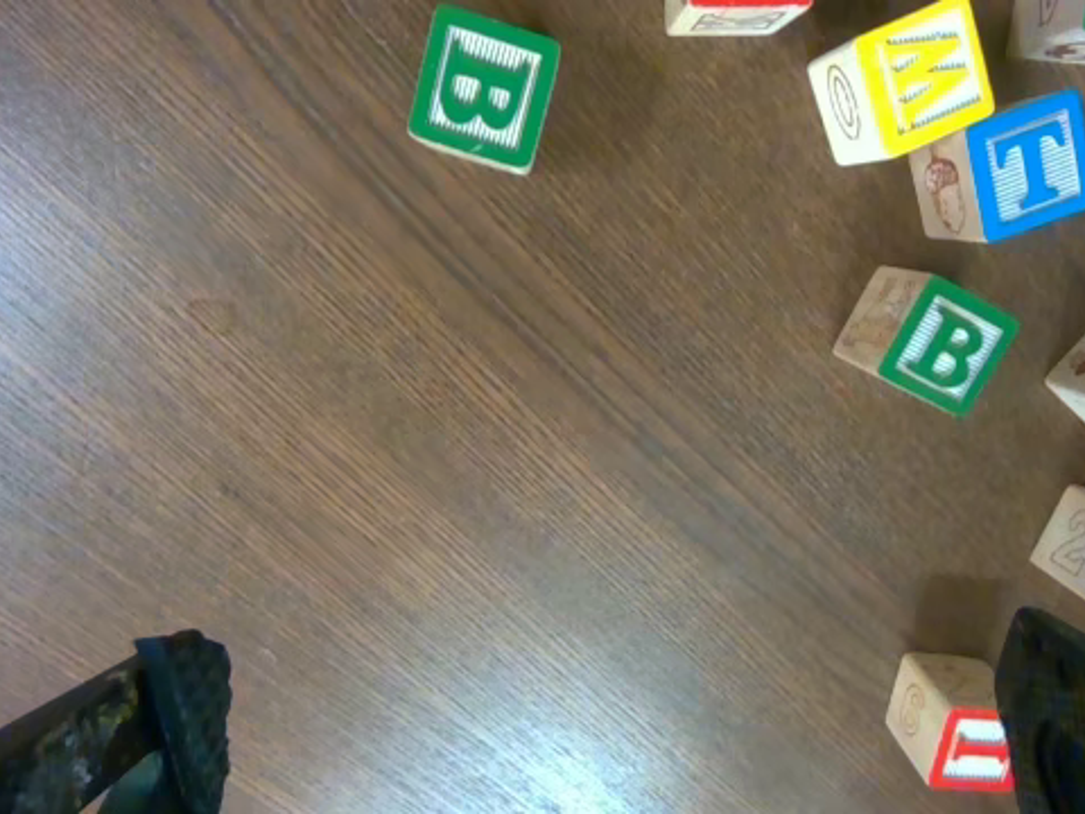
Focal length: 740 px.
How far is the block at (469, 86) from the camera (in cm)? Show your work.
Actual size ≈ 3.0 cm
Edge pixels: (421, 73), (545, 106)
Apparent size = √((545 - 421)² + (106 - 73)²) = 128 px
Distance = focal length × actual size / apparent size = 740 × 3.0 / 128 = 17.3 cm
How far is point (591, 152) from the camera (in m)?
0.206
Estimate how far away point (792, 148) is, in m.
0.210
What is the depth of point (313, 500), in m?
0.227
